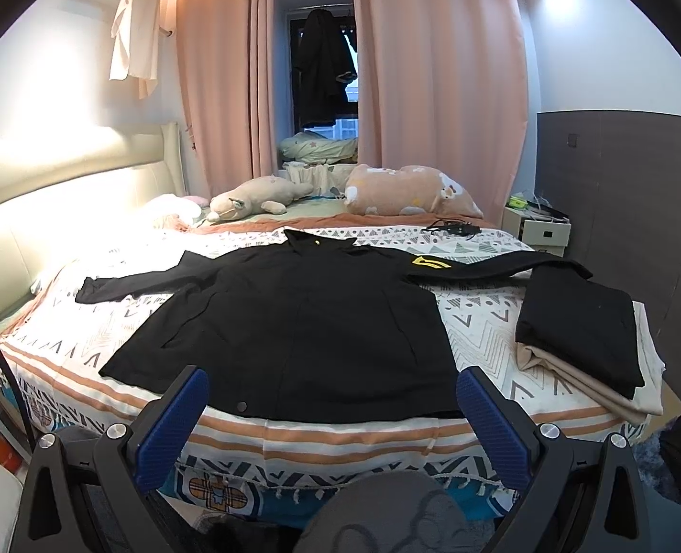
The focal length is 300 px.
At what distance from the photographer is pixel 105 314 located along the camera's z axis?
0.491m

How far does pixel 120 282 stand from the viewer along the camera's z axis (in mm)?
624

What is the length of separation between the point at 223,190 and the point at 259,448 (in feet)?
6.526

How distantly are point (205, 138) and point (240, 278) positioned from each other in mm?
1717

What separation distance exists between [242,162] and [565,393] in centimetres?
210.9

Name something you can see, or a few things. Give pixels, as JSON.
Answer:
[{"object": "yellow emblem", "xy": [424, 263]}, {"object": "white bedside cabinet", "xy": [537, 231]}]

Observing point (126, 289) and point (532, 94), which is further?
point (532, 94)

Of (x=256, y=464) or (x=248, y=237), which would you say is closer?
(x=256, y=464)

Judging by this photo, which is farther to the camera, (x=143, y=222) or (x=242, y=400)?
(x=143, y=222)

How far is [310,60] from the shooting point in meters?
1.655

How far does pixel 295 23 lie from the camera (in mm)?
1560

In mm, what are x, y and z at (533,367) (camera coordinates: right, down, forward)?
(299, 140, 372)

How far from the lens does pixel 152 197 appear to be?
1.335 meters

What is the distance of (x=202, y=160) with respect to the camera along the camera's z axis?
71.58 inches

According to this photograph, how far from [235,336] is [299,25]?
88.01 inches

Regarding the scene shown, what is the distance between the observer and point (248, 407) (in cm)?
33.6

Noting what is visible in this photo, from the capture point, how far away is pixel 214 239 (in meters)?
0.956

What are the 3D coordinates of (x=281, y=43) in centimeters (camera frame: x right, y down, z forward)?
(-39.9, -163.9, 158.2)
